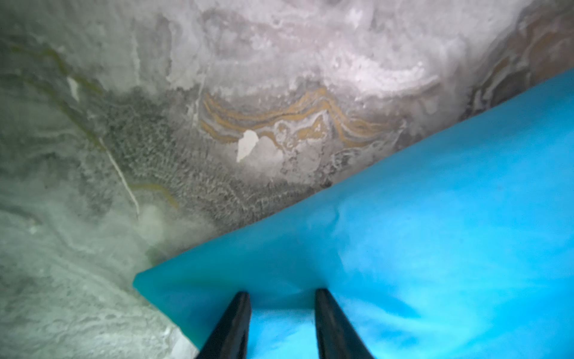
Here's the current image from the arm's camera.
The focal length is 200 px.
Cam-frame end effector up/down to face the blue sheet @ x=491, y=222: Up.
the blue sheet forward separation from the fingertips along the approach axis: 0.8 cm.
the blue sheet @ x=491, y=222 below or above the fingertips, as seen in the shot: Above.
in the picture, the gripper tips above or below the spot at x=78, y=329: Above.
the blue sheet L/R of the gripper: Right.
